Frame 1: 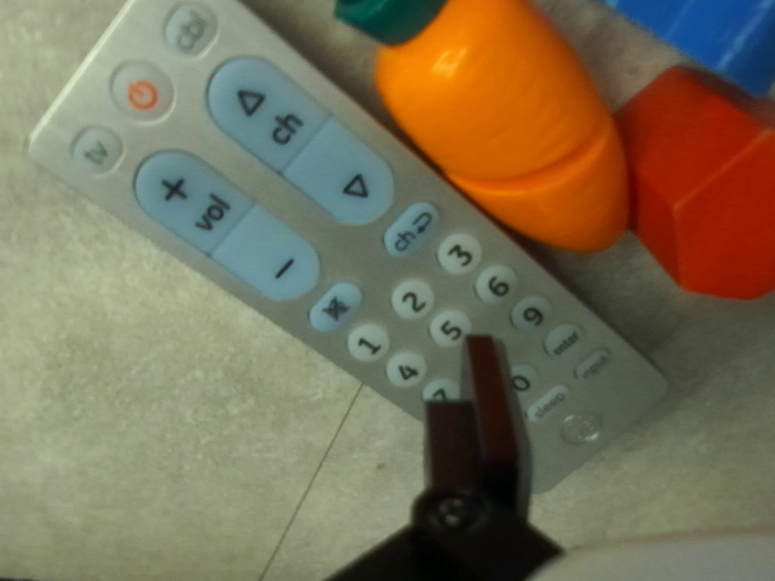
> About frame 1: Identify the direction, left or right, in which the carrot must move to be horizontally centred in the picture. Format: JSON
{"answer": "left"}
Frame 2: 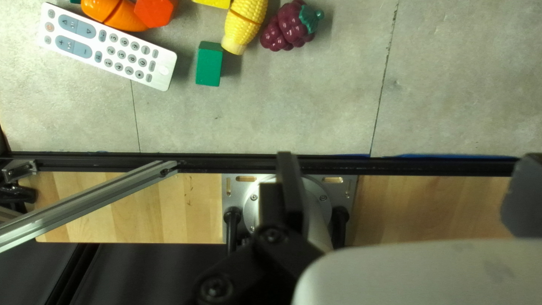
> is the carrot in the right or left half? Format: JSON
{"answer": "left"}
